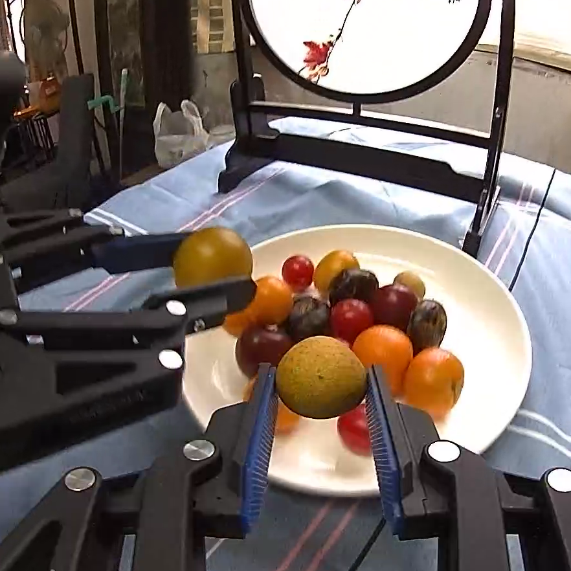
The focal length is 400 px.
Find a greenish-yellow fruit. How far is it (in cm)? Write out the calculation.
Pixel: (322, 377)
Edges: (301, 341), (339, 416)
Size in pixels = sqrt((339 - 301)^2 + (416 - 341)^2) = 84 px
True size: about 2.7 cm
Distance = focal length * true size / size in pixels = 400 * 2.7 / 84 = 12.9 cm
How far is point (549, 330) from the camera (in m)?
0.302
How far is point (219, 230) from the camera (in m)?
0.177
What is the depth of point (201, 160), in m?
0.594
